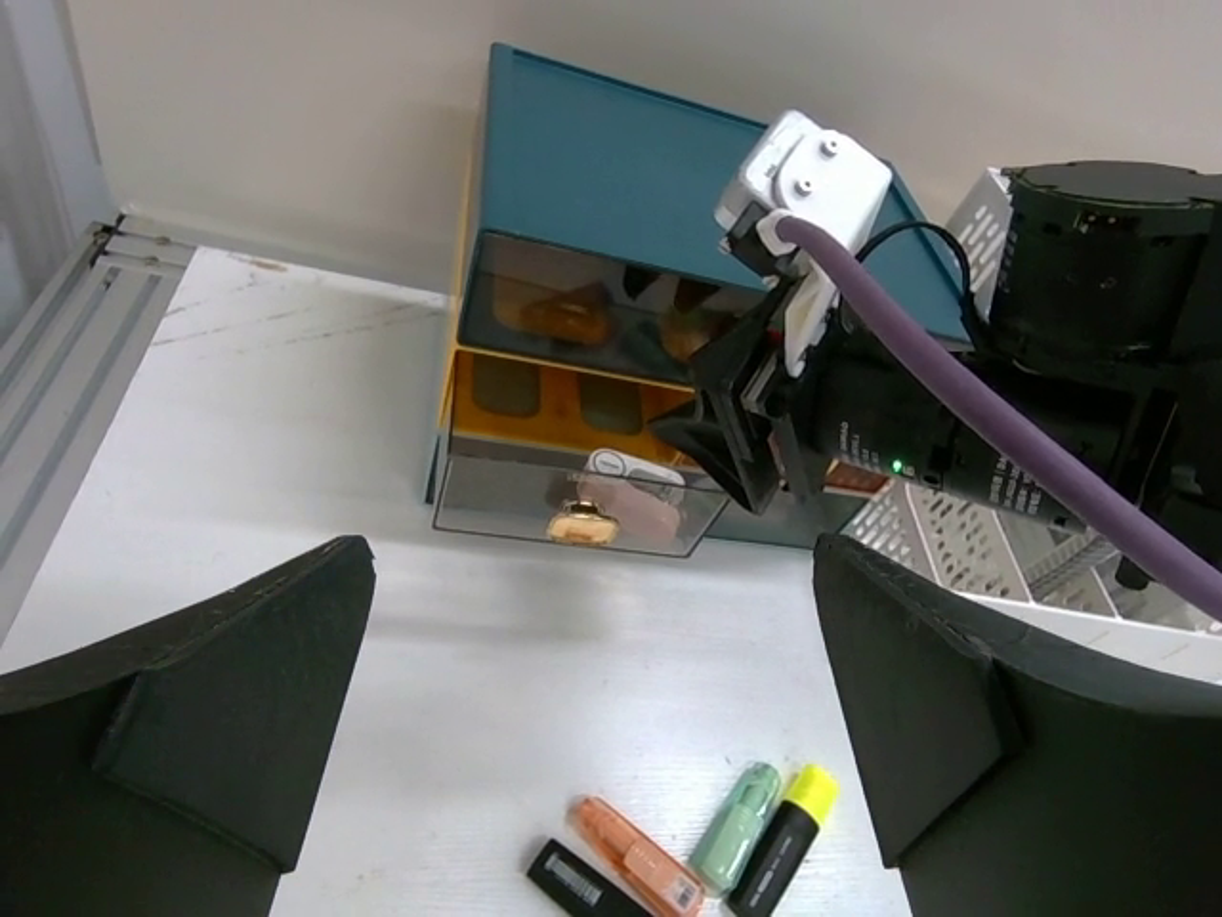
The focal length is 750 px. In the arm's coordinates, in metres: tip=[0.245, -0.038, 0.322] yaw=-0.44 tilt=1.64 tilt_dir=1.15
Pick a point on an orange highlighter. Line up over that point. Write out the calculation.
Orange highlighter: pixel (669, 887)
Where the gripper would land: (414, 914)
Offset right in the image ≈ 0.132 m
Offset up in the image ≈ 0.019 m
Image right, in the arm's axes = (cos(yaw), sin(yaw)) = (cos(-0.44), sin(-0.44)) = (0.905, -0.426)
Image up, in the arm's axes = (-sin(yaw), cos(yaw)) = (0.426, 0.905)
Move = offset right * image right + offset up * image up = 0.132 * (0.905, -0.426) + 0.019 * (0.426, 0.905) = (0.128, -0.039) m
Target = tip + move = (0.245, -0.038) + (0.128, -0.039) = (0.373, -0.077) m
Distance to move = sqrt(0.128^2 + (-0.039)^2) = 0.134 m
Lined up before the move (within 0.02 m)? 0.134 >= 0.02, so no
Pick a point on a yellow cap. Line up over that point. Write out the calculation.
Yellow cap: pixel (812, 791)
Where the gripper would land: (414, 914)
Offset right in the image ≈ 0.230 m
Offset up in the image ≈ 0.079 m
Image right, in the arm's axes = (cos(yaw), sin(yaw)) = (cos(-0.44), sin(-0.44)) = (0.905, -0.426)
Image up, in the arm's axes = (-sin(yaw), cos(yaw)) = (0.426, 0.905)
Move = offset right * image right + offset up * image up = 0.230 * (0.905, -0.426) + 0.079 * (0.426, 0.905) = (0.242, -0.026) m
Target = tip + move = (0.245, -0.038) + (0.242, -0.026) = (0.487, -0.064) m
Distance to move = sqrt(0.242^2 + (-0.026)^2) = 0.243 m
Lined up before the move (within 0.02 m)? 0.243 >= 0.02, so no
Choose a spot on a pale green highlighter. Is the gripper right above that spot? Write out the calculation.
Pale green highlighter: pixel (722, 851)
Where the gripper would land: (414, 914)
Offset right in the image ≈ 0.167 m
Offset up in the image ≈ 0.041 m
Image right, in the arm's axes = (cos(yaw), sin(yaw)) = (cos(-0.44), sin(-0.44)) = (0.905, -0.426)
Image up, in the arm's axes = (-sin(yaw), cos(yaw)) = (0.426, 0.905)
Move = offset right * image right + offset up * image up = 0.167 * (0.905, -0.426) + 0.041 * (0.426, 0.905) = (0.169, -0.034) m
Target = tip + move = (0.245, -0.038) + (0.169, -0.034) = (0.414, -0.072) m
Distance to move = sqrt(0.169^2 + (-0.034)^2) = 0.172 m
Lined up (within 0.02 m)? 0.172 >= 0.02, so no
